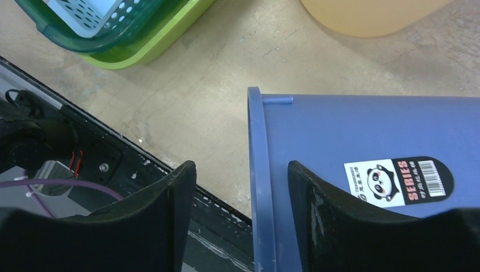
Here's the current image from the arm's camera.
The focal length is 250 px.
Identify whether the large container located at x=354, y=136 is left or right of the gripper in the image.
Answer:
right
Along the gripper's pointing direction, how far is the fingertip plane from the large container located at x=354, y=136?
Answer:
around 0.021 meters
